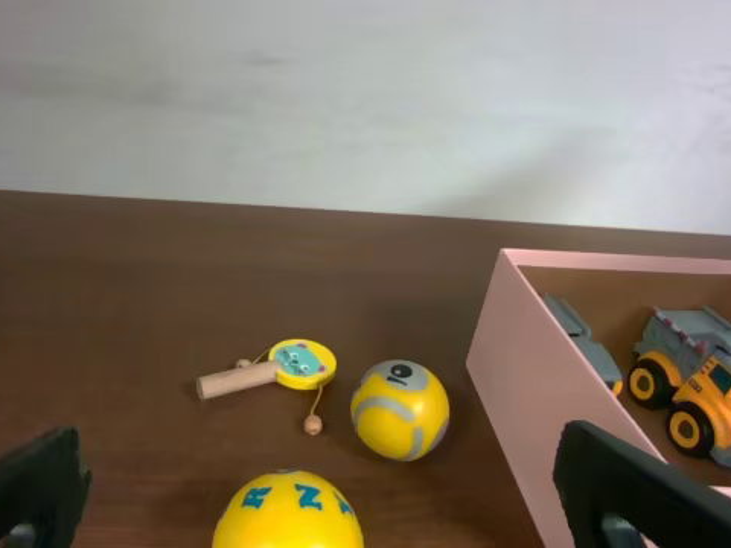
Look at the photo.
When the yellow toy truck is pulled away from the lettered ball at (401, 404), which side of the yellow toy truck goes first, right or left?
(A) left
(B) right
B
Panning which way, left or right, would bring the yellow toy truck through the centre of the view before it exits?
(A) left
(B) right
B
